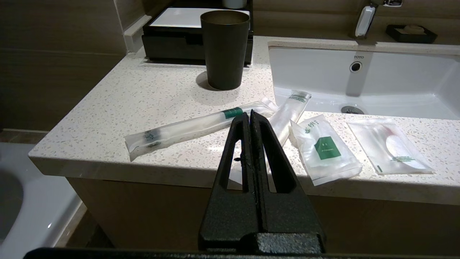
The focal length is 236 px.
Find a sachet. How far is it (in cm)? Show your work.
Pixel: (325, 149)
Endpoints: (300, 156), (344, 142)
Size in the image = √((344 − 300)² + (156 − 142)²) = 46 px
Real size ≈ 6.0 cm
Distance from the camera = focal length × real size / size in the image = 236 × 6.0 / 46 = 30.8 cm
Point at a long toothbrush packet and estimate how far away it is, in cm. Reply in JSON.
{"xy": [195, 130], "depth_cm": 32.2}
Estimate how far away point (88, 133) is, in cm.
32.4
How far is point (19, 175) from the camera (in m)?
0.55
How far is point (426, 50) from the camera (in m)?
0.58
